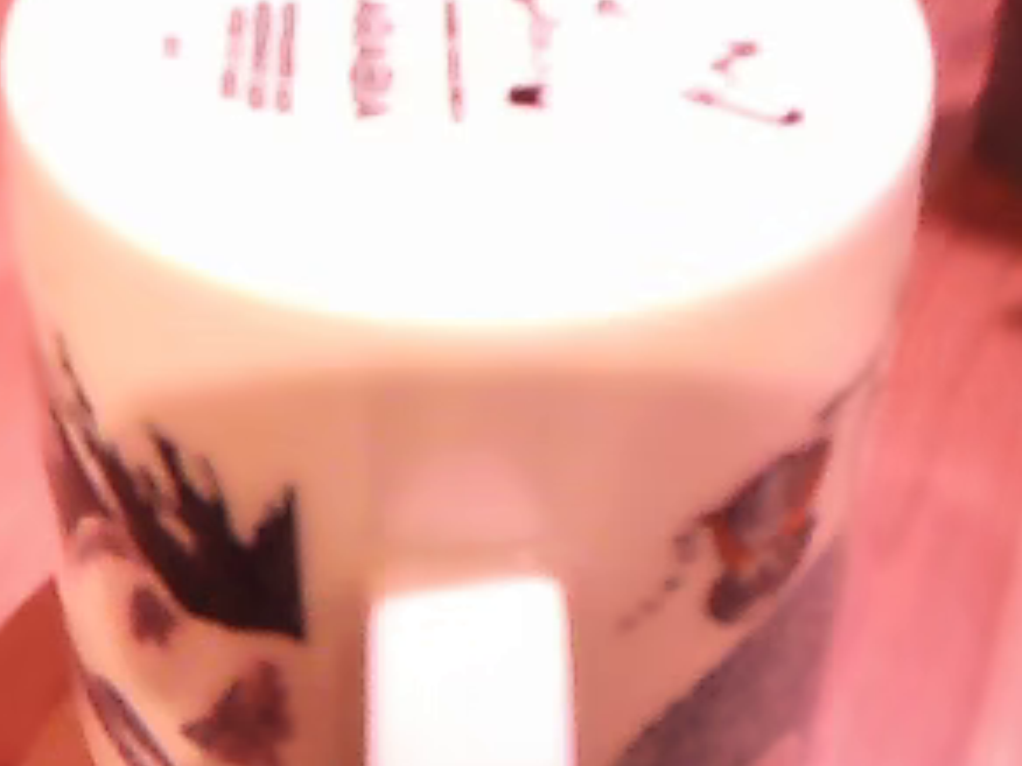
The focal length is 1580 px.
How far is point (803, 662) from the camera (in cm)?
15.0
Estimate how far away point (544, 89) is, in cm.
12.0
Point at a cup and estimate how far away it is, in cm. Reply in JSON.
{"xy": [467, 145], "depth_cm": 11.4}
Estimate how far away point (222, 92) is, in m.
0.118
